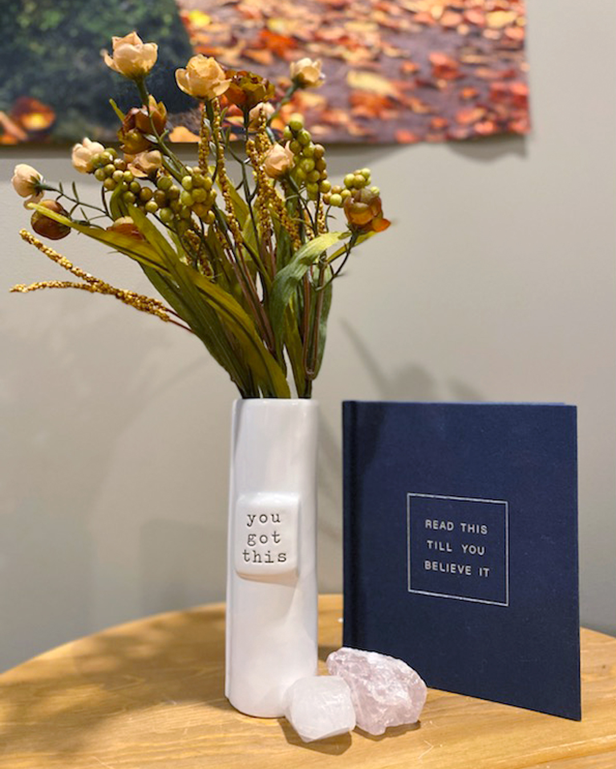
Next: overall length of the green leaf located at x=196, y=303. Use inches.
7.0
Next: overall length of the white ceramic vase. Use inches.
7.1
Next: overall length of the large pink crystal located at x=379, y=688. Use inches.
2.3
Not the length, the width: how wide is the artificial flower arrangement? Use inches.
7.6
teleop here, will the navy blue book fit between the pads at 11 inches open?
yep
